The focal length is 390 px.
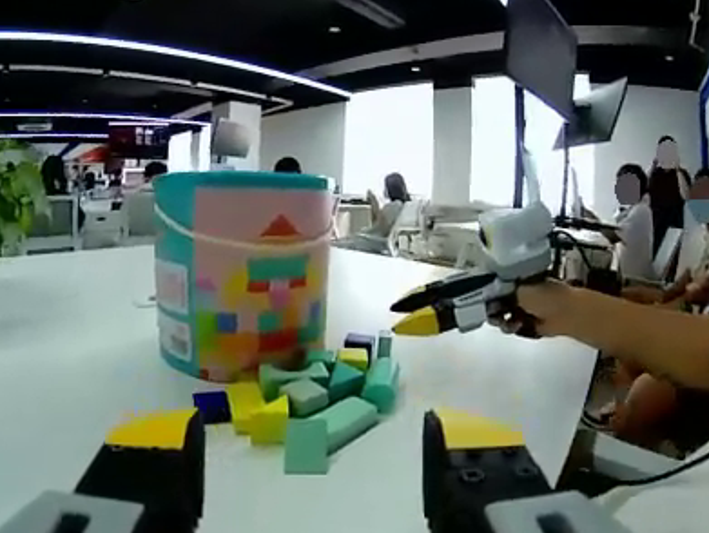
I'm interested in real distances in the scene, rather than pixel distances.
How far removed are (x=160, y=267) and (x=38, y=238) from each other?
2.55m

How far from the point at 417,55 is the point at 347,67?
104.5 cm

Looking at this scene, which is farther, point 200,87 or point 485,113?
point 200,87

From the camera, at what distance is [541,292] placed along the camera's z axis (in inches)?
14.96

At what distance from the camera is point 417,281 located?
2.712 ft

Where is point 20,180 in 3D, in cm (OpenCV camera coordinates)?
(-51.4, -13.0, 41.5)

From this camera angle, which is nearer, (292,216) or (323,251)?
(292,216)

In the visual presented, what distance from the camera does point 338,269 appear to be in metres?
0.92

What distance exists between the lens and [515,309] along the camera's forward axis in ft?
1.29

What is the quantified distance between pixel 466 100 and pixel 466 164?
876 millimetres

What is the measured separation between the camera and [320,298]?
389mm

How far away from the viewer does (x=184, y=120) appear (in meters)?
5.66

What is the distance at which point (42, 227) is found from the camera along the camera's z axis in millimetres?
1969

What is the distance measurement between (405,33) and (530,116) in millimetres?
1823

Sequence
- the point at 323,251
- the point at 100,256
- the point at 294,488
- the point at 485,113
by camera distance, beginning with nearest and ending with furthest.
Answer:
the point at 294,488, the point at 323,251, the point at 100,256, the point at 485,113

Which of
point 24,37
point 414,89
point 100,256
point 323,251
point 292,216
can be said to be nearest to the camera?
point 292,216

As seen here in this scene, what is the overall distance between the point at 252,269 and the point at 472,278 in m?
0.25

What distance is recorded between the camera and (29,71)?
328.3 cm

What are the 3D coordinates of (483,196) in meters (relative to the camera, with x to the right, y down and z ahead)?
(1.688, -0.880, 4.724)

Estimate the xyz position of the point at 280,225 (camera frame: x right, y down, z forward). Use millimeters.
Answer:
(-65, -36, 333)

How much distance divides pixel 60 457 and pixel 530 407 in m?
0.40

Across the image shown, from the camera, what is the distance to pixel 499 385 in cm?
37.6

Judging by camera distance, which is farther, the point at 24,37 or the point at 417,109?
the point at 417,109
